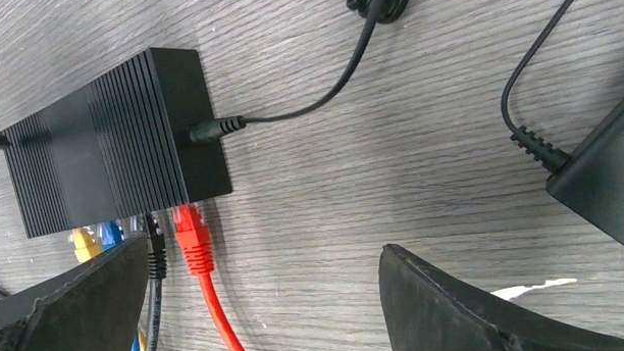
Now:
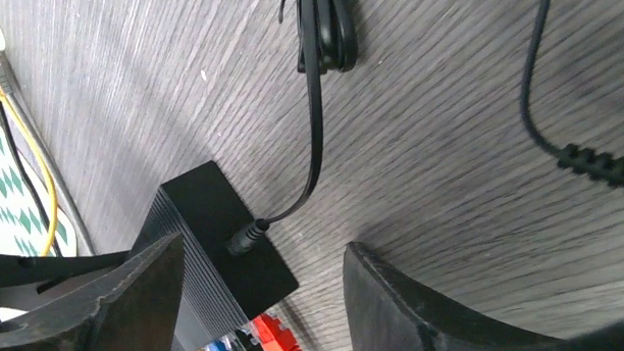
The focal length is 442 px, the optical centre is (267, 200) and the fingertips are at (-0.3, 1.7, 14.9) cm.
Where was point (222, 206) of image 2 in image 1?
[192, 95]
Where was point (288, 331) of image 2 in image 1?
[206, 227]
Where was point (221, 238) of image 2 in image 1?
[186, 122]
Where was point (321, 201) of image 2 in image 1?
[293, 120]
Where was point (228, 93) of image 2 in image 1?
out of view
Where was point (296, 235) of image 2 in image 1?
[251, 143]
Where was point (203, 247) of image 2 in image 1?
[169, 121]
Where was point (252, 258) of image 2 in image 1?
[211, 149]
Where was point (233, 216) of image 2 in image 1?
[200, 107]
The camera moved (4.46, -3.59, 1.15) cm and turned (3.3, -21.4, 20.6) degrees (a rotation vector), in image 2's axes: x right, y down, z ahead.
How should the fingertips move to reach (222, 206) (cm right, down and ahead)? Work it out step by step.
In image 1: (192, 95)
Lens distortion: small
Corrected for the turn = (192, 95) rotated by (-3.3, 21.4, -20.6) degrees = (328, 125)
Shift in x = 328 - 222 = 106 px
Pixels from centre = 328 - 267 = 61 px
Depth = (focal length × move right - pixels from centre × move ahead) / shift = (442 × 4.46 - 61 × 1.15) / 106 = (1971.32 - 70.15) / 106 = 1901.17 / 106 = 17.9 cm
Right of the camera = (x - centre x) × depth / focal length = (222 - 267) × 17.9 / 442 = -1.8 cm
Down from the camera = (y - centre y) × depth / focal length = (206 - 200) × 17.9 / 442 = 0.2 cm
Offset = (right, down, depth) - fingertips = (-1.8, 0.2, 17.9) - (-0.3, 1.7, 14.9) = (-1.5, -1.5, 3.0) cm
If I closed now, would that point be between the fingertips? no
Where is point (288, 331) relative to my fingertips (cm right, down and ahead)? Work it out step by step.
In image 1: (206, 227)
Lens distortion: small
Corrected for the turn = (206, 227) rotated by (-3.3, 21.4, -20.6) degrees = (389, 243)
Shift in x = 389 - 288 = 101 px
Pixels from centre = 389 - 267 = 122 px
Depth = (focal length × move right - pixels from centre × move ahead) / shift = (442 × 4.46 - 122 × 1.15) / 101 = (1971.32 - 140.3) / 101 = 1831.02 / 101 = 18.1 cm
Right of the camera = (x - centre x) × depth / focal length = (288 - 267) × 18.1 / 442 = 0.9 cm
Down from the camera = (y - centre y) × depth / focal length = (331 - 200) × 18.1 / 442 = 5.4 cm
Offset = (right, down, depth) - fingertips = (0.9, 5.4, 18.1) - (-0.3, 1.7, 14.9) = (1.2, 3.7, 3.2) cm
If I closed now, would that point be between the fingertips? no
